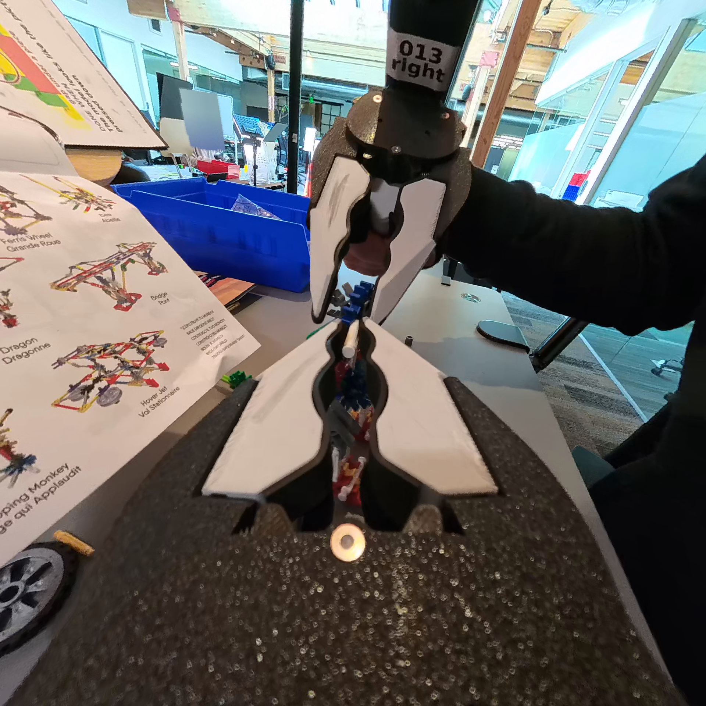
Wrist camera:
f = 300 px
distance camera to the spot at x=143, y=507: 0.06 m
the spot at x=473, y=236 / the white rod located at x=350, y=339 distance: 0.20 m
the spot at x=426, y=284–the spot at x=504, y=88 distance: 3.66 m
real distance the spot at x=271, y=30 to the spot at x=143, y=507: 7.48 m
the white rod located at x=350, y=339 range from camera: 0.13 m
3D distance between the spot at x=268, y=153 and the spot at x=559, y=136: 4.26 m
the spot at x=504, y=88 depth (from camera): 2.91 m
